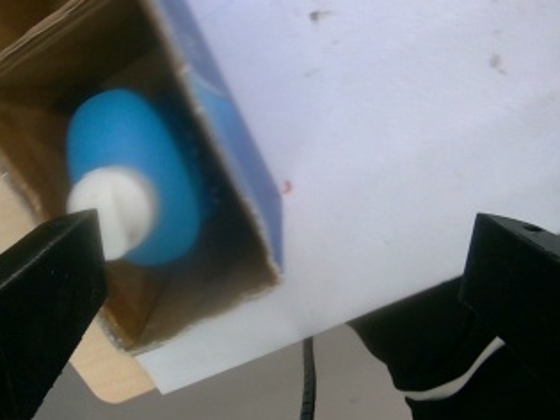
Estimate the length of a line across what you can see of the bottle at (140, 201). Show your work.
True size ≈ 7.7 cm
Endpoints: (137, 94), (143, 263)
Apparent size = √((143 - 137)² + (263 - 94)²) = 169 px
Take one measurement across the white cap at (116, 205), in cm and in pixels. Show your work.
True size ≈ 3.0 cm
Endpoints: (91, 173), (142, 239)
Apparent size = √((142 - 91)² + (239 - 173)²) = 83 px
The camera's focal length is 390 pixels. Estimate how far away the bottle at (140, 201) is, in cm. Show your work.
Distance = focal length · true size / apparent size = 390 · 7.7 / 169 = 17.8 cm
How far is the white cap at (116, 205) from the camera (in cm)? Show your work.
Distance = focal length · true size / apparent size = 390 · 3.0 / 83 = 14.1 cm
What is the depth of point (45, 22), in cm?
15.7
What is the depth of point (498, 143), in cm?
31.4
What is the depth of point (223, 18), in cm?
29.9
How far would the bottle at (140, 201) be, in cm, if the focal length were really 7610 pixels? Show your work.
Distance = focal length · true size / apparent size = 7610 · 7.7 / 169 = 346.7 cm
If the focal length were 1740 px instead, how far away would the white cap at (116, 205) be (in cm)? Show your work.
Distance = focal length · true size / apparent size = 1740 · 3.0 / 83 = 62.9 cm
